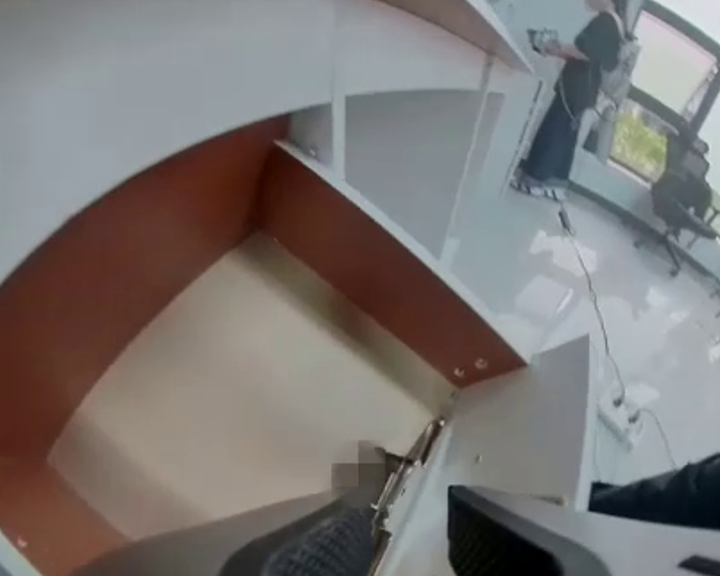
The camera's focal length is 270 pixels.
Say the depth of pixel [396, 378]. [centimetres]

25.7cm

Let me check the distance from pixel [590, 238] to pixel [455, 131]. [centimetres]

146.9cm

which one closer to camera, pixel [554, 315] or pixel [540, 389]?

Pixel [540, 389]

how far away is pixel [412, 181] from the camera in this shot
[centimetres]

71.7cm

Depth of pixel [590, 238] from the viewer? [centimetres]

138.0cm

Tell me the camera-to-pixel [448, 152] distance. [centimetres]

62.1cm

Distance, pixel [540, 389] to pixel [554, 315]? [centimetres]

98.8cm

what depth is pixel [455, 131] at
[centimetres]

58.3cm

